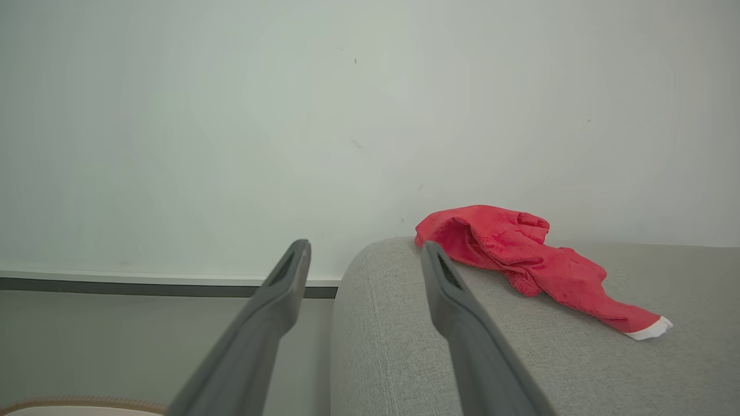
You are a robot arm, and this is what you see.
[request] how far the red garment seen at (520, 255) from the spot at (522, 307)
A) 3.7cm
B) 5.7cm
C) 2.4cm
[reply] B
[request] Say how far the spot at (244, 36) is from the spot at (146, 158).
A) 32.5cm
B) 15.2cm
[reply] A
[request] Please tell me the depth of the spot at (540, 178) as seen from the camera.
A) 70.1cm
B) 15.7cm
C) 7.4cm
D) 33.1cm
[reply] A
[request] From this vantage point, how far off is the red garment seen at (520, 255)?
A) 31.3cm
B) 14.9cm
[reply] A
